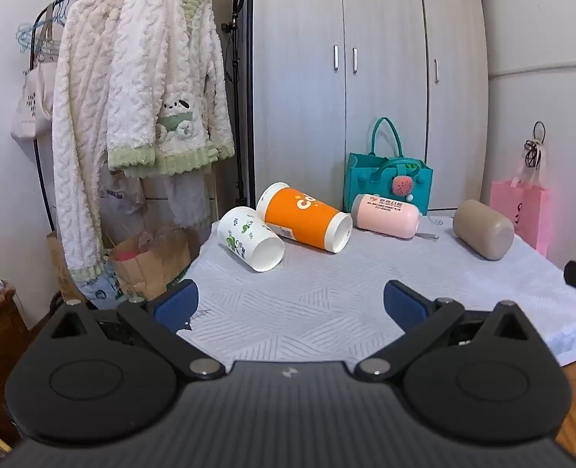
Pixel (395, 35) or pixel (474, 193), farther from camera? pixel (474, 193)
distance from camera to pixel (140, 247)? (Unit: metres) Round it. 1.03
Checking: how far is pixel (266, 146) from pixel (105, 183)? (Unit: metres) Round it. 0.74
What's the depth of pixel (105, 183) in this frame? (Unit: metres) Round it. 1.08
